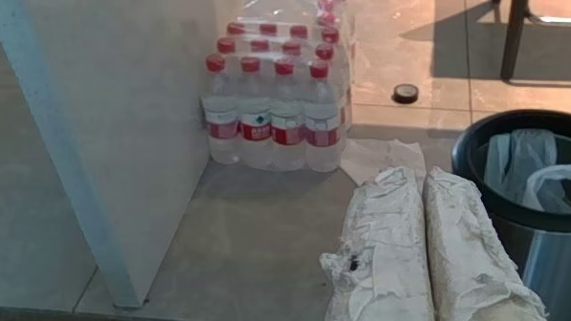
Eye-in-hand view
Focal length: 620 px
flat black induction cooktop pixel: not visible
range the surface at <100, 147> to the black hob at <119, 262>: black hob not visible
the bag at <550, 180> camera range: 25in
range to the surface at <74, 20>: 31in
